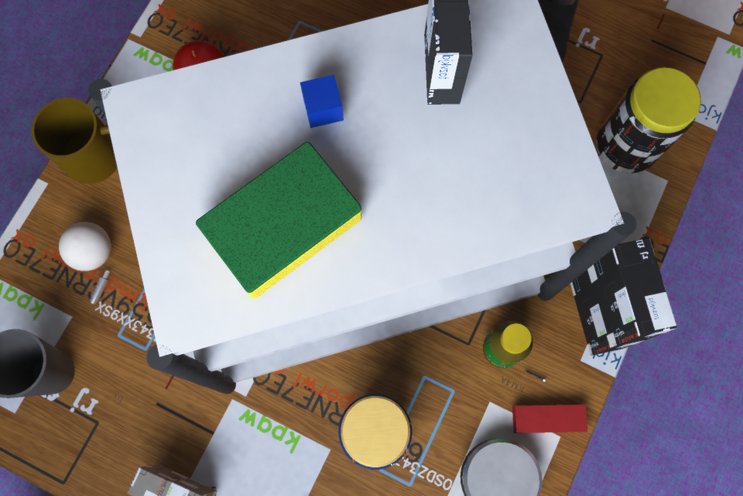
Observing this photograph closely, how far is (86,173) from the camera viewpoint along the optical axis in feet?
2.978

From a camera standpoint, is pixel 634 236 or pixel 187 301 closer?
pixel 187 301

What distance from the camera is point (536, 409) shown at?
85.5 cm

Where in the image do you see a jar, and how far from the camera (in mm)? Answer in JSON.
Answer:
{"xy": [648, 119], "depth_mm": 813}

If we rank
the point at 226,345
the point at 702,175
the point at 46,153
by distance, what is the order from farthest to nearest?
the point at 702,175 > the point at 46,153 > the point at 226,345

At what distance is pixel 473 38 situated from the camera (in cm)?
66.6

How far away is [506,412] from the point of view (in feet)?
2.862

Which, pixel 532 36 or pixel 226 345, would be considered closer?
pixel 532 36

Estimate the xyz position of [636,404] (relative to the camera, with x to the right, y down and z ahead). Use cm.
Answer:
(57.2, 33.7, 166.1)

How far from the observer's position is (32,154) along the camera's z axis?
1.802 m

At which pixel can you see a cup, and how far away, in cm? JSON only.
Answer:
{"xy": [29, 366], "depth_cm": 86.9}

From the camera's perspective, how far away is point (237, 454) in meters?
0.861

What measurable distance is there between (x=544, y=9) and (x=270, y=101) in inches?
13.11

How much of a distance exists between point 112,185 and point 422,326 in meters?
0.413

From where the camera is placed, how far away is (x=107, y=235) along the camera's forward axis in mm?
890

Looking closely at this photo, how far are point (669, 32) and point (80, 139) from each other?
0.758m

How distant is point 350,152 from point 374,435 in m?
0.266

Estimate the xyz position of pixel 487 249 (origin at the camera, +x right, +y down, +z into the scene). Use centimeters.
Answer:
(9.3, 0.2, 61.9)

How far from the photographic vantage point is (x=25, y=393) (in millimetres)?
773
